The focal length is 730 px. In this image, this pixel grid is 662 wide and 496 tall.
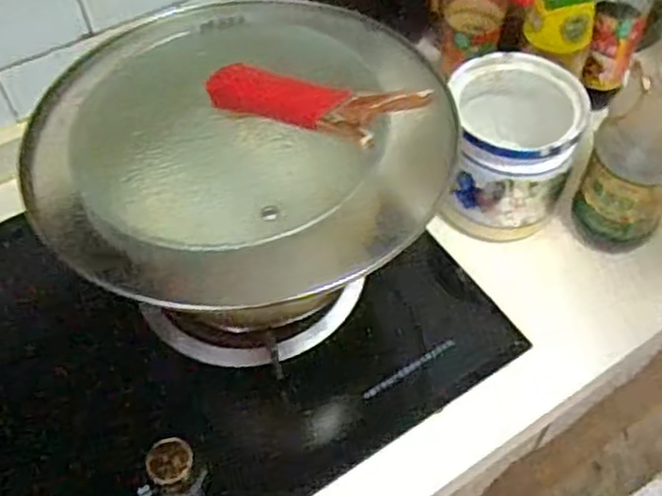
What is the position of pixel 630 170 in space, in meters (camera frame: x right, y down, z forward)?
(0.278, -0.072, 0.665)

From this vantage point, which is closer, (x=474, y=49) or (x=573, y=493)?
(x=474, y=49)

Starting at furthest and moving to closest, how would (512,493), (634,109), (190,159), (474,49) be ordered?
(512,493), (474,49), (634,109), (190,159)

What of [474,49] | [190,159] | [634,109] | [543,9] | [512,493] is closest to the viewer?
[190,159]

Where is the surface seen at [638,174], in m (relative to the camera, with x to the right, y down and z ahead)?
(0.286, -0.069, 0.665)

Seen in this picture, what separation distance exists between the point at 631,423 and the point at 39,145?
1.264 m

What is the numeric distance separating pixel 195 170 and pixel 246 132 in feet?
0.152

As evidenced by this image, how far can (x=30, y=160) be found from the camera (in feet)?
1.814

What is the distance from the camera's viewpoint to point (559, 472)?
1371 millimetres

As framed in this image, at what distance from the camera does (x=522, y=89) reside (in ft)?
2.341

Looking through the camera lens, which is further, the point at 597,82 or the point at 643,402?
the point at 643,402

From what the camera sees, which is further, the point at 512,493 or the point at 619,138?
the point at 512,493

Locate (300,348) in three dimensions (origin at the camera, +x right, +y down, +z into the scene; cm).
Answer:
(-2.9, 9.6, 70.3)

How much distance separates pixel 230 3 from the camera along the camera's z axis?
2.115 feet

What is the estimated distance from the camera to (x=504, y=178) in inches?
26.46

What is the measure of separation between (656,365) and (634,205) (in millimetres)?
924

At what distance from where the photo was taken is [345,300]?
2.311 feet

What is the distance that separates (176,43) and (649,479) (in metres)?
1.257

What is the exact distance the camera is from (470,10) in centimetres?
76.7

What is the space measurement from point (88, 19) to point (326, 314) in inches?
15.44

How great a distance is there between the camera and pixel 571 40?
70.4 cm

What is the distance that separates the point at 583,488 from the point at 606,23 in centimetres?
93.8

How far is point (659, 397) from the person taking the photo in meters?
1.446
